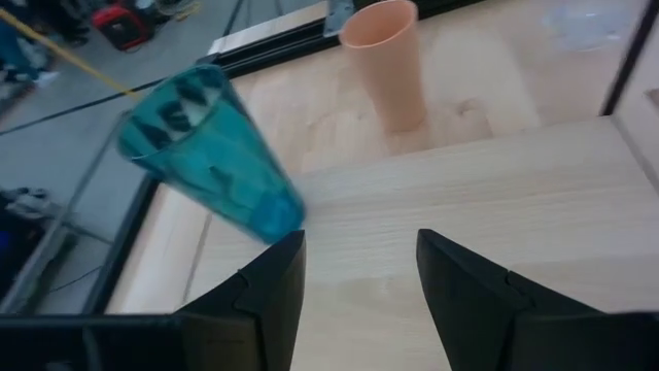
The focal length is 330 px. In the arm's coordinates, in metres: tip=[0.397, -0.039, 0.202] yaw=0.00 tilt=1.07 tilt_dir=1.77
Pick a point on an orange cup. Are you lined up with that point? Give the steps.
Orange cup: pixel (386, 62)
Going straight down, the gripper lands at: (425, 357)
Error right in the picture ~ 0.014 m, ignoring height (the point only appears left of the landing spot because of the viewpoint)
Error up in the picture ~ 0.249 m
Picture right, in the arm's axes = (cos(yaw), sin(yaw)) = (cos(0.00), sin(0.00)) = (1.000, 0.000)
Picture up, in the arm's axes = (-sin(yaw), cos(yaw)) = (0.000, 1.000)
Move = error right * picture right + error up * picture up = 0.014 * (1.000, 0.000) + 0.249 * (0.000, 1.000) = (0.014, 0.249) m
Target = tip + move = (0.397, -0.039) + (0.014, 0.249) = (0.411, 0.210) m
Length of the move = sqrt(0.014**2 + 0.249**2) = 0.249 m
Lined up (within 0.02 m)? 0.249 >= 0.02, so no
